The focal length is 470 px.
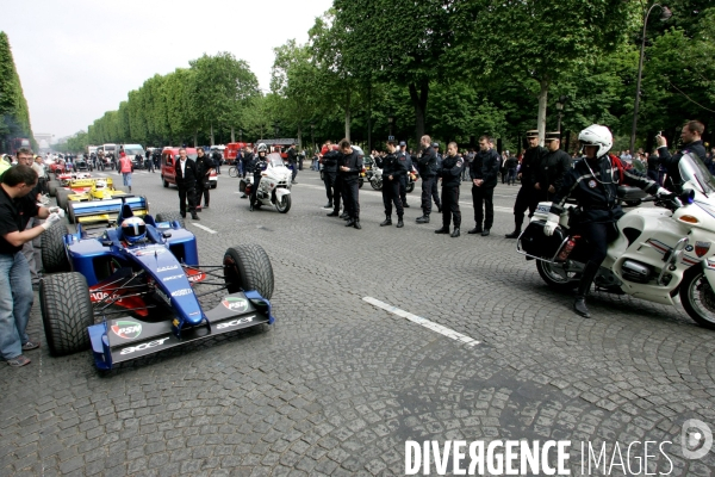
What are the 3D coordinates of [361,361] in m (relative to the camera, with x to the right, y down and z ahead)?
(0.03, 1.03, 3.91)

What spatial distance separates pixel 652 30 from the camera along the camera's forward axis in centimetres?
3384

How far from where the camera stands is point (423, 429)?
2.96 metres

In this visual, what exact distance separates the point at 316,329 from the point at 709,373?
10.9 feet

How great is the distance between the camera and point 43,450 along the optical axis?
2879 mm

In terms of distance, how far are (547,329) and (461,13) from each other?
76.8 feet

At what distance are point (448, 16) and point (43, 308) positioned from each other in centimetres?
2563

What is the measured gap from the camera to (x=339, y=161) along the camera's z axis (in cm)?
1095

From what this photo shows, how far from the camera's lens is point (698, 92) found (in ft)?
87.2

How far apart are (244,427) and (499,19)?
922 inches

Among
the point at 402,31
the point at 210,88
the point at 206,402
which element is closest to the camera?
the point at 206,402

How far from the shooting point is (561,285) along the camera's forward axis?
5.75 meters

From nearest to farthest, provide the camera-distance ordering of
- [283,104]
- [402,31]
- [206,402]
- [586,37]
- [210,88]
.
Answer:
1. [206,402]
2. [586,37]
3. [402,31]
4. [283,104]
5. [210,88]

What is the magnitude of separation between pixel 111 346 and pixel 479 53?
2287 centimetres

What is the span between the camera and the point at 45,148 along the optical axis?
5956 centimetres

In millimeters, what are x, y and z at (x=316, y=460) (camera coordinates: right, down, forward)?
(-238, 1287, 2703)

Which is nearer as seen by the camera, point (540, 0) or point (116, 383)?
point (116, 383)

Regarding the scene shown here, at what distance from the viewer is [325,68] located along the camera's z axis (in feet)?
130

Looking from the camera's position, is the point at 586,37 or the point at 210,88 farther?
the point at 210,88

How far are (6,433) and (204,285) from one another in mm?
3192

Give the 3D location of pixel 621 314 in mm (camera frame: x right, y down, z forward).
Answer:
(2809, 805, 4969)

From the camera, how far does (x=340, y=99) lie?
42219mm
